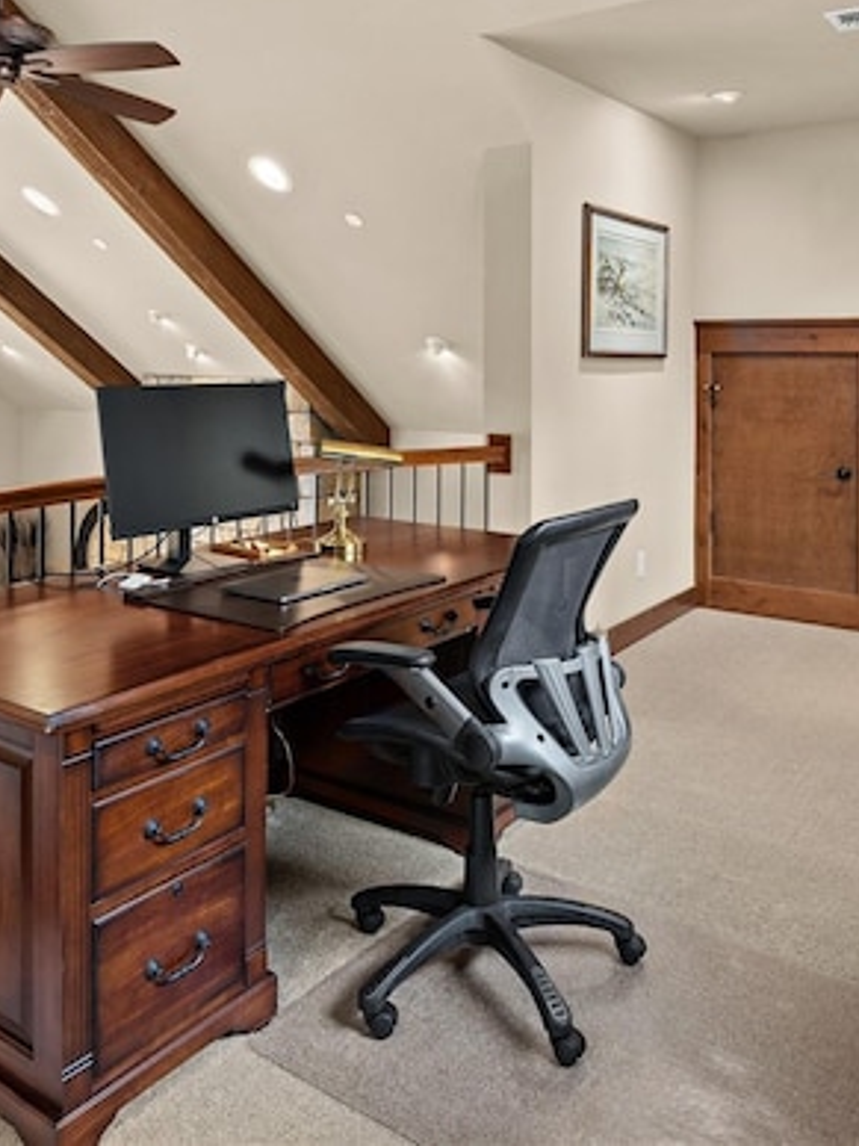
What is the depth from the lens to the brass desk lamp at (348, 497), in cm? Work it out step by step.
Opposite edges: (360, 443), (360, 562)
Actual size across the view: about 33.9 cm
Size in pixels = 562 - 443 = 119 px
Focal length: about 1180 px
Distance = focal length * actual size / size in pixels = 1180 * 33.9 / 119 = 336.2 cm
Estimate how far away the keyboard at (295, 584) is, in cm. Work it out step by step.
Opposite edges: (233, 596), (354, 564)
Actual size across the view: about 30.0 cm
Size in pixels = sqrt((354 - 233)^2 + (596 - 564)^2) = 125 px
Distance = focal length * actual size / size in pixels = 1180 * 30.0 / 125 = 283.2 cm
